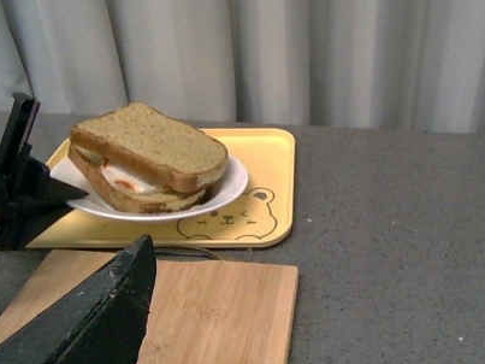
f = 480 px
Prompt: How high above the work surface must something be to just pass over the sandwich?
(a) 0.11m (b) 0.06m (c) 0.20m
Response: (a)

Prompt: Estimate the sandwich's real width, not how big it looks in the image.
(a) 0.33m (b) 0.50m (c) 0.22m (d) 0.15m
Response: (d)

